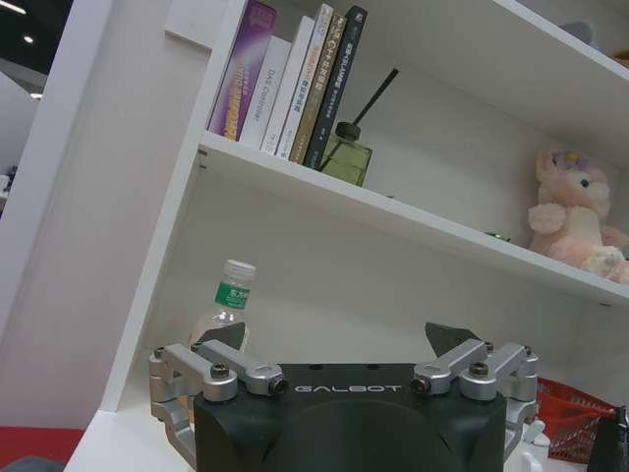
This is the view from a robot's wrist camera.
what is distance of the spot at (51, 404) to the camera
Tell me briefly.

The z-distance from the camera to the spot at (51, 404) is 647 mm.

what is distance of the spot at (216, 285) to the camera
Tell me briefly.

The z-distance from the camera to the spot at (216, 285) is 704 mm.

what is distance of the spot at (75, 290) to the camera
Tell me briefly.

The z-distance from the camera to the spot at (75, 290) is 650 mm.

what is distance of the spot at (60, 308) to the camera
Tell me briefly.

The z-distance from the camera to the spot at (60, 308) is 645 mm.

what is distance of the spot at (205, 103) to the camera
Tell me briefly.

The z-distance from the camera to the spot at (205, 103) is 454 mm.

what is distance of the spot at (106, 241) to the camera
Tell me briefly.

The z-distance from the camera to the spot at (106, 241) is 660 mm.

